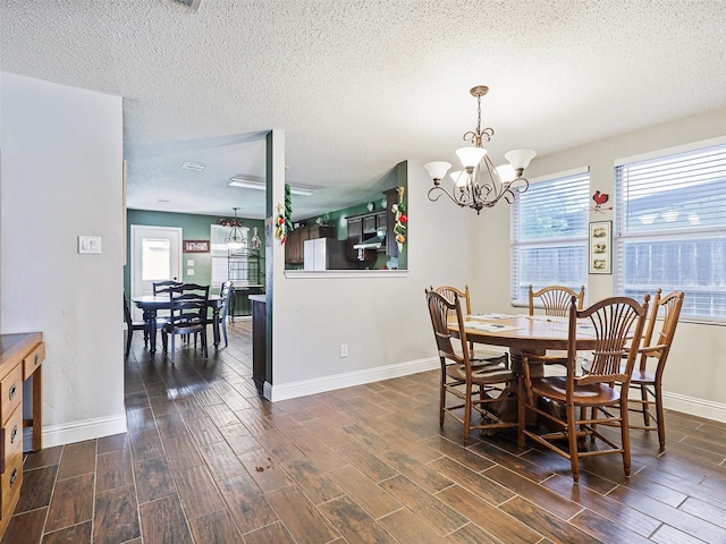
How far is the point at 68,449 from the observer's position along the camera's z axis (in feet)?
7.59

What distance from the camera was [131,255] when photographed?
7.29m

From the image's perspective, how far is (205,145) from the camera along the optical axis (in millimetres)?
3617

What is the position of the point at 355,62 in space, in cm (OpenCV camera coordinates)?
(-4, -125, 221)

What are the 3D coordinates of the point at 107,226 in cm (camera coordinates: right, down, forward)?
(-176, -32, 254)

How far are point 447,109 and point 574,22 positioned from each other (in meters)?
1.07

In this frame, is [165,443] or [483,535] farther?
[165,443]

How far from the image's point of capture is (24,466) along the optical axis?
211cm

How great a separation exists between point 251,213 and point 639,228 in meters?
6.67

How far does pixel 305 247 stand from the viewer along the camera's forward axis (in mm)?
7562

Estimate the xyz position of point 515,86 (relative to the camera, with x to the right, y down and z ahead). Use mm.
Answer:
(1022, -1242, 2482)

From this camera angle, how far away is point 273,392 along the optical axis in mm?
3215

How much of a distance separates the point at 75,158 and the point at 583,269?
4354mm

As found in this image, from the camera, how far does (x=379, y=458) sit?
2.21 meters

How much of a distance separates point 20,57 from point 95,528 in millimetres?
2515

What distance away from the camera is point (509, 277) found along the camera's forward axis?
4.32 meters

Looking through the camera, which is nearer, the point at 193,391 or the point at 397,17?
the point at 397,17

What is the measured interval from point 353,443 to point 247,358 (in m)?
2.75

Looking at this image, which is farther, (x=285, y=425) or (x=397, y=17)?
(x=285, y=425)

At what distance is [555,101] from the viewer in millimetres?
2701

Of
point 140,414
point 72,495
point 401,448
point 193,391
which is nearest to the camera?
point 72,495

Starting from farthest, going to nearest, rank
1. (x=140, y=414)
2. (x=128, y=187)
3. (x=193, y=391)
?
(x=128, y=187)
(x=193, y=391)
(x=140, y=414)

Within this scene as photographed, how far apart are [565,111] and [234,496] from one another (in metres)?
3.39
